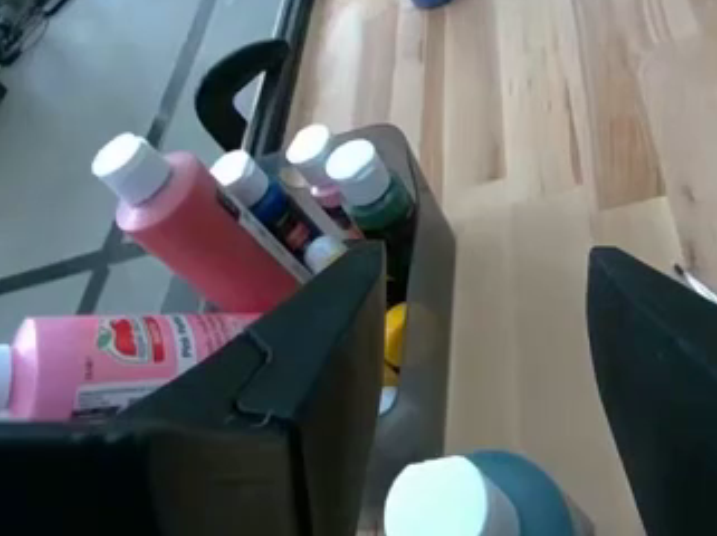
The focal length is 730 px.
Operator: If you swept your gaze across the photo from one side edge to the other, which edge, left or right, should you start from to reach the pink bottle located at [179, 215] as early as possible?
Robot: left
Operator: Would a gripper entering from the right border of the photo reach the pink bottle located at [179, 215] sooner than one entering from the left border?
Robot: no
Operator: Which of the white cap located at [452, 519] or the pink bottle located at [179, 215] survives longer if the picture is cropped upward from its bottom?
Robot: the pink bottle
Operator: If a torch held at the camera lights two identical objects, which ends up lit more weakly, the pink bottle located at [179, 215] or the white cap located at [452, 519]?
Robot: the pink bottle
